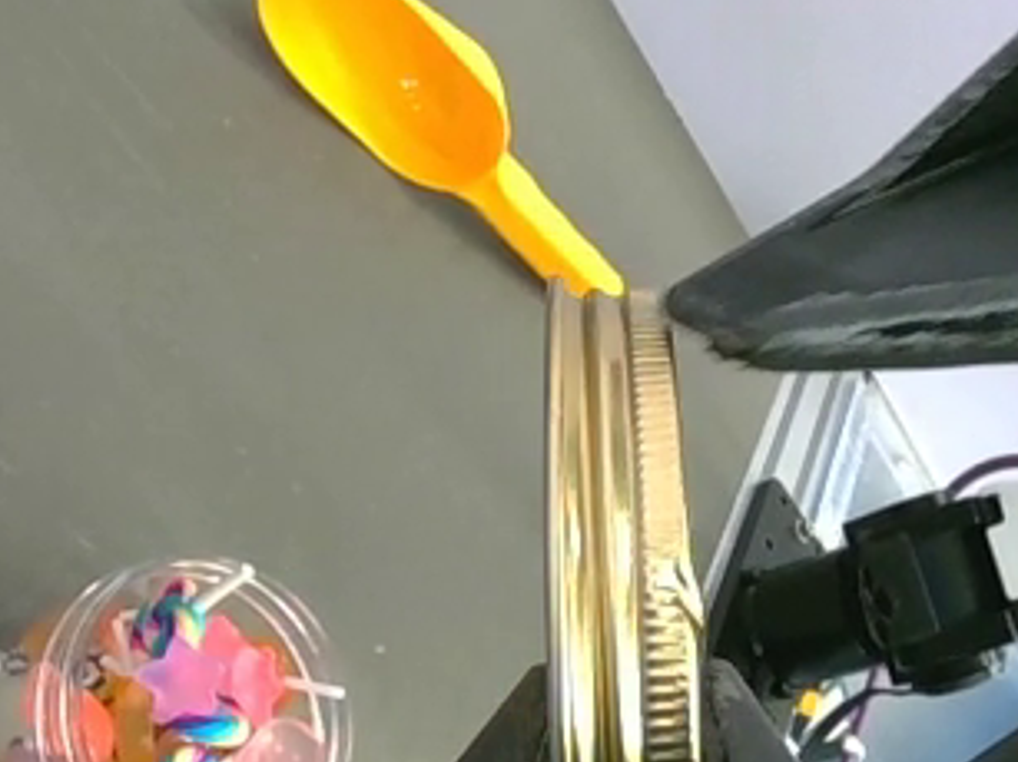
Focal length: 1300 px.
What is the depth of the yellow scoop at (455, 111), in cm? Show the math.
True span ≈ 5.7 cm
Edges: (406, 173), (493, 64)
Apparent span = √((493 - 406)² + (173 - 64)²) = 139 px
Distance = focal length × true span / apparent span = 1300 × 5.7 / 139 = 53.3 cm
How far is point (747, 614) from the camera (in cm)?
65.0
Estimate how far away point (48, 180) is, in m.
0.397
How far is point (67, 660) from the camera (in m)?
0.303
